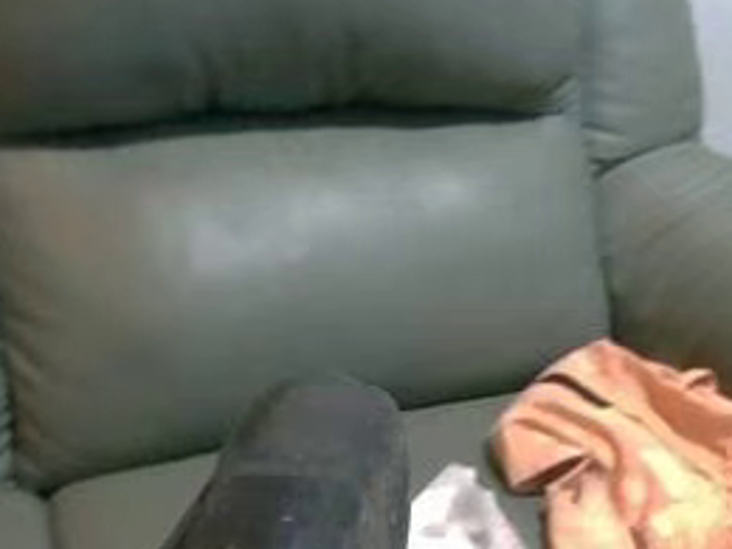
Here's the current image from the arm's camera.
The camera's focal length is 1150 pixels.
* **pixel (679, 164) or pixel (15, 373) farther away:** Pixel (679, 164).
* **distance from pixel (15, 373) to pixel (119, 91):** 0.227 m.
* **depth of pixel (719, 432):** 0.811 m.
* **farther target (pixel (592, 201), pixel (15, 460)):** Pixel (592, 201).
